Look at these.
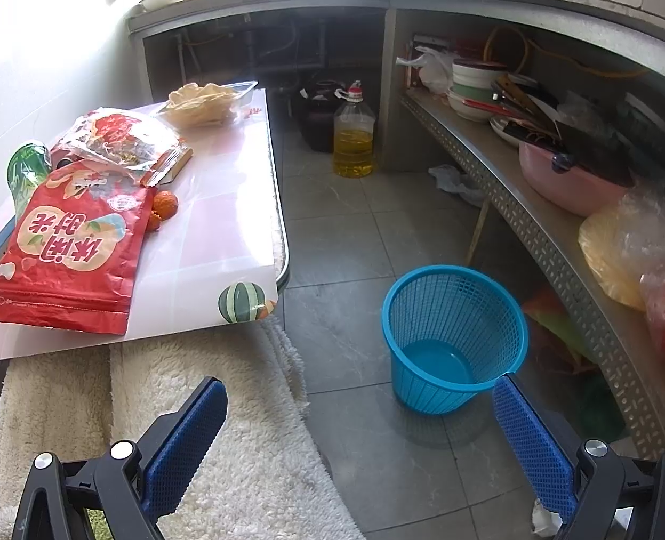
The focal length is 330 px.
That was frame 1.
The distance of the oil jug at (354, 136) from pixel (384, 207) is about 0.298 m.
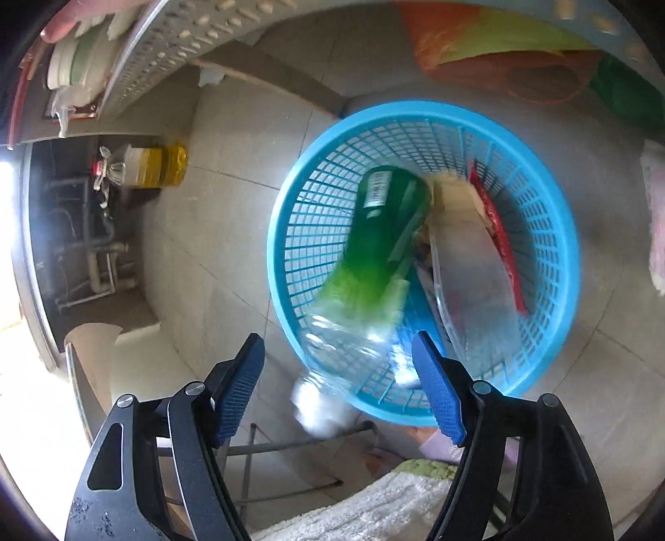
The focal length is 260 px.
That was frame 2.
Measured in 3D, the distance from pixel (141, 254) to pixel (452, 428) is 1.417 m.
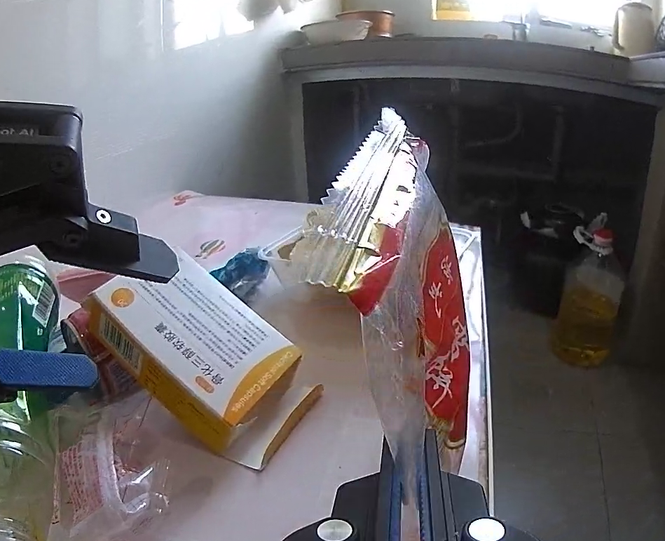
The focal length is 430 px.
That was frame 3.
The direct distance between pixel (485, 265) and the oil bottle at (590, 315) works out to 0.582 m.
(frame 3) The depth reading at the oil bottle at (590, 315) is 0.886 m.
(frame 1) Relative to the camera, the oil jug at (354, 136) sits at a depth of 1.130 m.
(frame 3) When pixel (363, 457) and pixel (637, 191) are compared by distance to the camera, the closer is pixel (363, 457).
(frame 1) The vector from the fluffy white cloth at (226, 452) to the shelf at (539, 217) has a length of 0.527 m.
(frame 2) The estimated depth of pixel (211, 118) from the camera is 0.565 m.
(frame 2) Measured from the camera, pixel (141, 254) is 1.012 m away.
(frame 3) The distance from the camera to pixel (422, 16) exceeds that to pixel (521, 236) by 0.302 m.
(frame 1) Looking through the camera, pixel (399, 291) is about 0.539 m away.
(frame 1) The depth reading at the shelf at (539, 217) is 0.452 m.
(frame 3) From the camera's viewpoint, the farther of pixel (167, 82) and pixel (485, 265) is pixel (485, 265).
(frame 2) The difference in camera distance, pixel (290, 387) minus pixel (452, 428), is 0.514 m.
